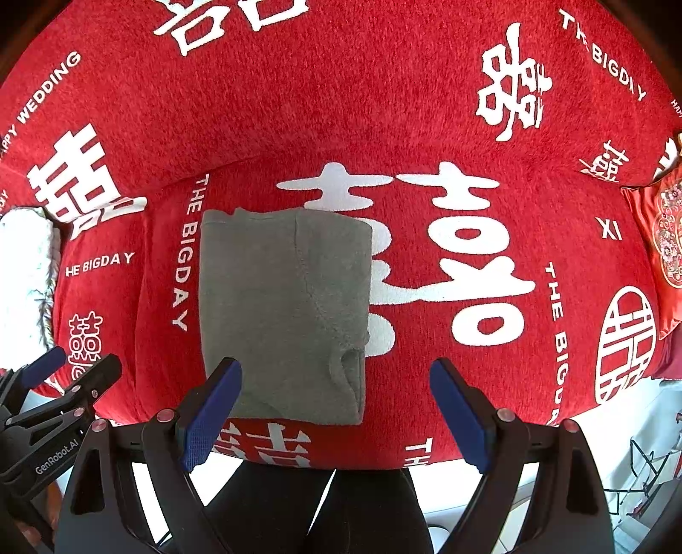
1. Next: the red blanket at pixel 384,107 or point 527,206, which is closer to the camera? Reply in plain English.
The closer one is the red blanket at pixel 384,107.
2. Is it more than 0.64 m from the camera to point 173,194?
Nope.
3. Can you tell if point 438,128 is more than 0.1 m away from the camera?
Yep.
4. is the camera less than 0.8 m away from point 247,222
Yep.
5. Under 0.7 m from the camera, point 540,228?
Yep.
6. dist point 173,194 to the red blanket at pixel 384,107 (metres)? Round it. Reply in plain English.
Roughly 0.40 m in a straight line.
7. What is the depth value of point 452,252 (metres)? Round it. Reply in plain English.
I'd estimate 0.34 m.
